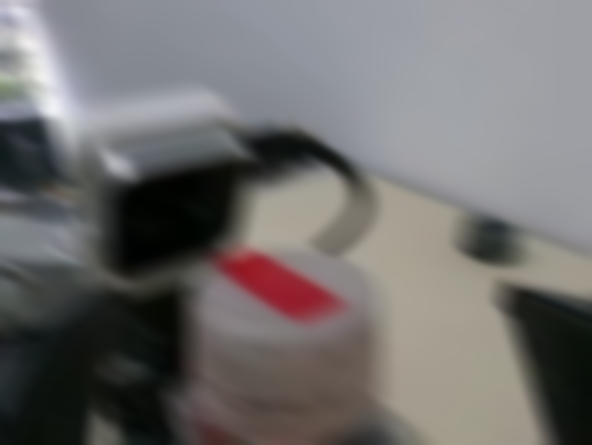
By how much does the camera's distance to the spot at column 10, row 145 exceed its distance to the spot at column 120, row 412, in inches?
46.9 in

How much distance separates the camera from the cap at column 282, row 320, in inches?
3.9 in

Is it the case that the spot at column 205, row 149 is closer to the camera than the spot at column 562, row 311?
no

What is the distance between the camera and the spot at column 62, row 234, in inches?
9.1 in

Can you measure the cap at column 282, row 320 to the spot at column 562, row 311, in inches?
1.8 in

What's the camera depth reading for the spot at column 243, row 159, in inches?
6.0 in

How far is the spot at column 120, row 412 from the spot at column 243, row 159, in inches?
3.0 in

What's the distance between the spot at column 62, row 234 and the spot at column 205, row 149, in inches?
4.5 in

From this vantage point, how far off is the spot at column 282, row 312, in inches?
4.0 in

